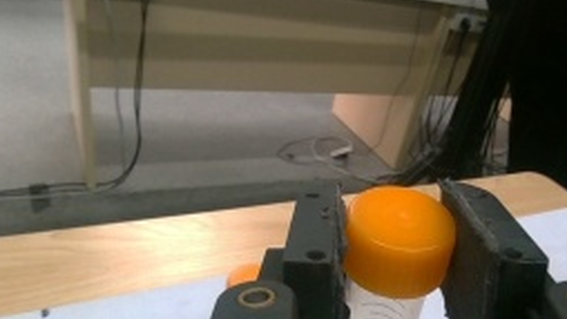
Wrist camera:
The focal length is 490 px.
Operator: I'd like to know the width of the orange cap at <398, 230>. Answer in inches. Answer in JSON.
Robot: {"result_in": 0.8}
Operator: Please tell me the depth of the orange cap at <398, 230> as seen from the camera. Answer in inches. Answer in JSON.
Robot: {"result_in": 3.5}
